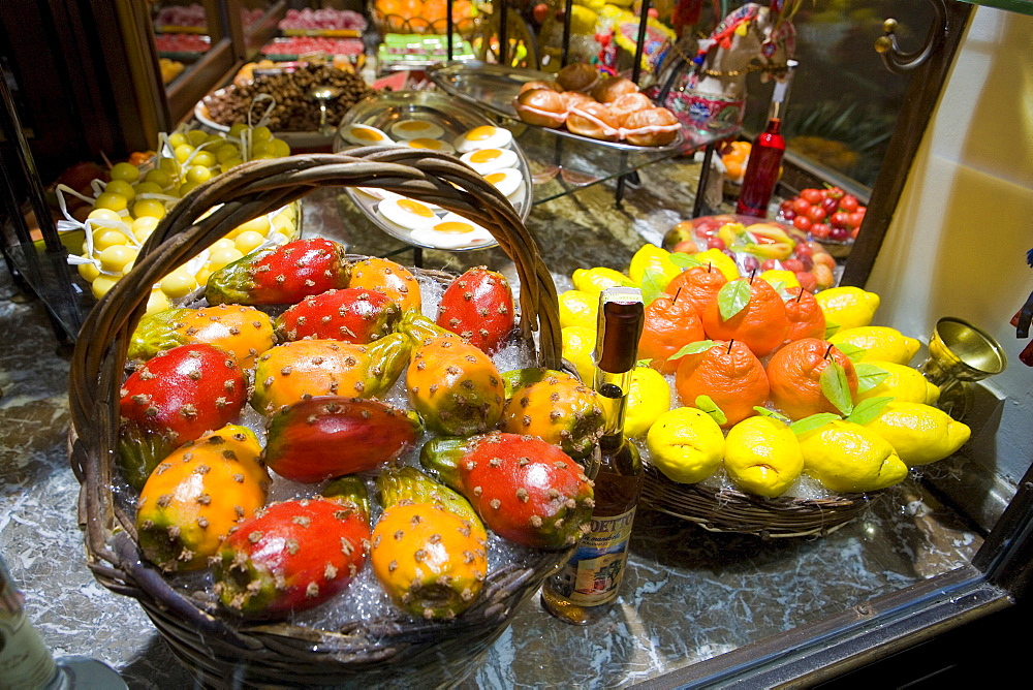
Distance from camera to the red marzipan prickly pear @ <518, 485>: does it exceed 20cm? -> yep
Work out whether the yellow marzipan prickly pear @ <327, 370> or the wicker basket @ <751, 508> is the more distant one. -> the wicker basket
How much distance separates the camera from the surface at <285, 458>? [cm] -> ~36.6cm
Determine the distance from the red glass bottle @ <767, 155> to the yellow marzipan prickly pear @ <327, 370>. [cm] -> ~67.5cm
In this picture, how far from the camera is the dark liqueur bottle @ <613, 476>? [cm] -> ~44.5cm
